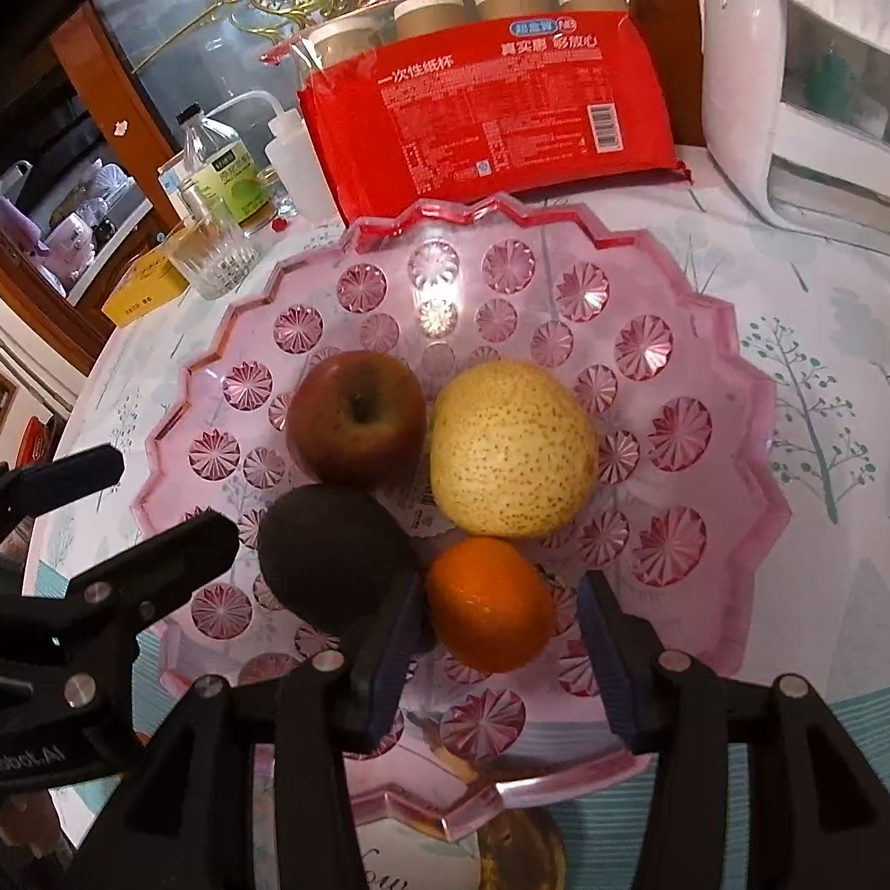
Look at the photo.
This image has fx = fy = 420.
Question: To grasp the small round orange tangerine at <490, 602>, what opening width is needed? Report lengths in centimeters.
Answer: Around 3.6 centimeters, I'd say.

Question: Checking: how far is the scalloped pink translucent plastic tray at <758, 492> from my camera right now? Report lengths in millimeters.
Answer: Approximately 109 millimeters.

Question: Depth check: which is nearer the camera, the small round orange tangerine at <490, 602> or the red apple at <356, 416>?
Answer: Pretty sure it's the small round orange tangerine.

